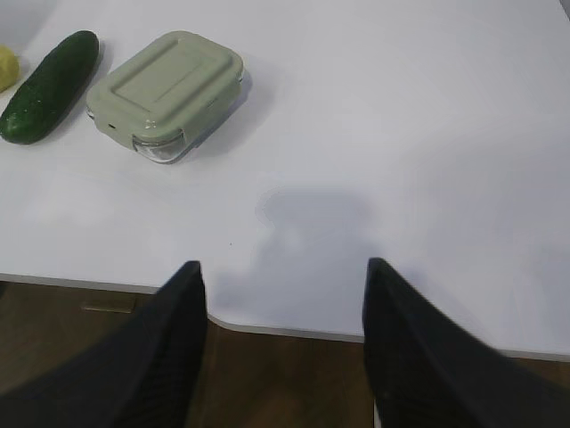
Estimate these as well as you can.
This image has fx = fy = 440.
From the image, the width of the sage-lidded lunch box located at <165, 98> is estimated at 138 mm.
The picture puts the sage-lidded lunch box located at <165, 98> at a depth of 383 mm.
